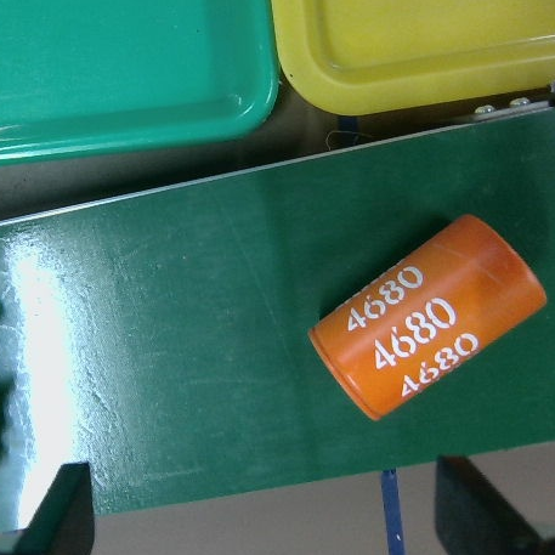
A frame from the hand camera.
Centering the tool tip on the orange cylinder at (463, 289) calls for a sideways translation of 0.078 meters to the right.
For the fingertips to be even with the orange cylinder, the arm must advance 0.054 meters.
